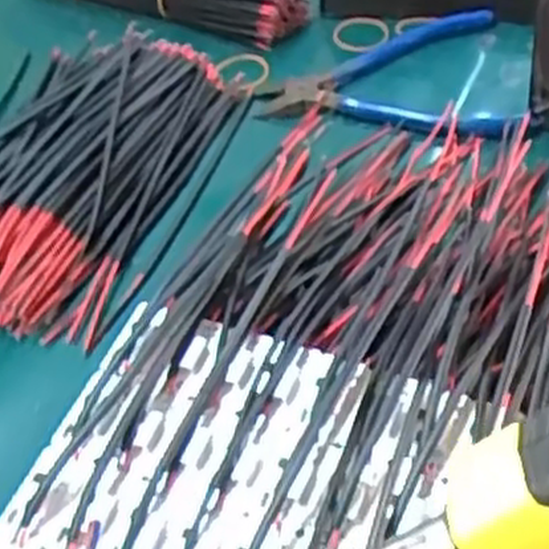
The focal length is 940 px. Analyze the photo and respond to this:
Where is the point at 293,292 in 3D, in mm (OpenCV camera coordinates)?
(8, 7, 387)

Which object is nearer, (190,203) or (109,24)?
(190,203)

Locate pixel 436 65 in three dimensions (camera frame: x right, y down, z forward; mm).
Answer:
(95, -122, 540)

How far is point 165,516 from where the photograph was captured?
1.050 ft

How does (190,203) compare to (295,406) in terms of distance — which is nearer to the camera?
(295,406)

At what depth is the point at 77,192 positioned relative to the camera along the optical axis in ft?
1.544

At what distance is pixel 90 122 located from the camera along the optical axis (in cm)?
50.1

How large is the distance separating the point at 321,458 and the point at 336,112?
24.2 cm

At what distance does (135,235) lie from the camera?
0.467 m

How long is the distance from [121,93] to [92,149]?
46mm

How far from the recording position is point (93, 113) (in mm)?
508

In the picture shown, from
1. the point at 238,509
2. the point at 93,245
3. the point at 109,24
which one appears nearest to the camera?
the point at 238,509

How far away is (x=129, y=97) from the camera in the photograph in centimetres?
51.3

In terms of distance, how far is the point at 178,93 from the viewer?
20.74 inches

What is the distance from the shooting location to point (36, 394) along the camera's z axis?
16.27 inches

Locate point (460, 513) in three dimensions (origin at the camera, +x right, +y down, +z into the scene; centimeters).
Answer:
(4.1, 5.3, 20.6)

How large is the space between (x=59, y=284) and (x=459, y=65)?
259 millimetres

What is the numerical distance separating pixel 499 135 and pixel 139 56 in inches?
8.14

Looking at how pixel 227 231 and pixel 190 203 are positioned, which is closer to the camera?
pixel 227 231

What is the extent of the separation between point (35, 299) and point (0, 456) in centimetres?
7.7

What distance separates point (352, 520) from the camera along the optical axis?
30.9 centimetres

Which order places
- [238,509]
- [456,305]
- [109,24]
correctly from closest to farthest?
1. [238,509]
2. [456,305]
3. [109,24]

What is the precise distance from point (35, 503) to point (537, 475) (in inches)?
7.65
